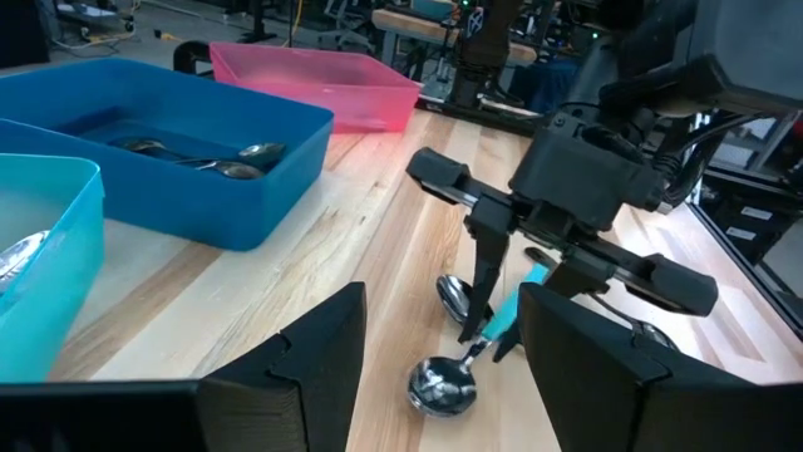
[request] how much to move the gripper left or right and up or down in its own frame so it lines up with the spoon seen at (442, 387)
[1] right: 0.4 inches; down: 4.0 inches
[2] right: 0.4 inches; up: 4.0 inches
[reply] [1] right: 0.4 inches; down: 4.0 inches
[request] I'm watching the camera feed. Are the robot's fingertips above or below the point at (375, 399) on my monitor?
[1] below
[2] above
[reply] [2] above
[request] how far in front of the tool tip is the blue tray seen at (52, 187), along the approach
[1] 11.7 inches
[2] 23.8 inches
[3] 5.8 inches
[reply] [3] 5.8 inches
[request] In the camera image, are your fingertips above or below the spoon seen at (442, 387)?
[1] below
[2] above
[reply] [2] above
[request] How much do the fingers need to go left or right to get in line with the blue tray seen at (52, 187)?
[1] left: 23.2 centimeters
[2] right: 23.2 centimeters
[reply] [1] left: 23.2 centimeters
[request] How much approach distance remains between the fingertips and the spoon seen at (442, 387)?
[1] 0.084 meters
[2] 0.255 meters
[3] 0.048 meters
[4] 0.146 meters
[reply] [1] 0.084 meters
